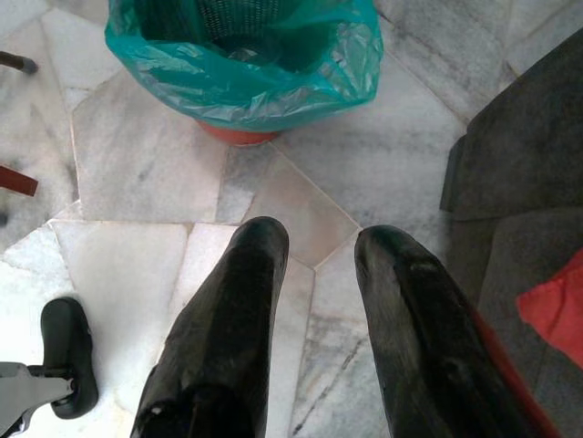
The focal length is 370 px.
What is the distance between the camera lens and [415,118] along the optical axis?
0.70 m

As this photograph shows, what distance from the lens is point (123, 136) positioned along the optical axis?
2.131ft

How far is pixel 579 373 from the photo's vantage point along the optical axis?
304mm

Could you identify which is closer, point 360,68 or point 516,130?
point 360,68

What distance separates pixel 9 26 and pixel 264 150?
49.9 centimetres

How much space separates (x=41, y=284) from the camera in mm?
621

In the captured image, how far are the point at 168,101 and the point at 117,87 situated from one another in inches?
12.64

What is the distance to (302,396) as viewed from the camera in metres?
0.65

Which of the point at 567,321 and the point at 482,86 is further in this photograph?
the point at 482,86

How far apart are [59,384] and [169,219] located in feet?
0.96

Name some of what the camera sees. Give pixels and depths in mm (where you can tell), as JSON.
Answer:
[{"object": "teal plastic bag", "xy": [246, 55]}, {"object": "pale marble floor tiles", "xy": [146, 164], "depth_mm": 650}]

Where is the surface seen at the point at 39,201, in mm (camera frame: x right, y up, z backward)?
(-436, 26, -630)

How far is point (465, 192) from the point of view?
587 millimetres

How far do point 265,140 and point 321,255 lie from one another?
22.9 centimetres

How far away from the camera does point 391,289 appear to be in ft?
0.24

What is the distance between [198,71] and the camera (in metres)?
0.39

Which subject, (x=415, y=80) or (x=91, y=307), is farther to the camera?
(x=415, y=80)

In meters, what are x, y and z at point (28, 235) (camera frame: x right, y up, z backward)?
(-0.451, -0.033, -0.625)
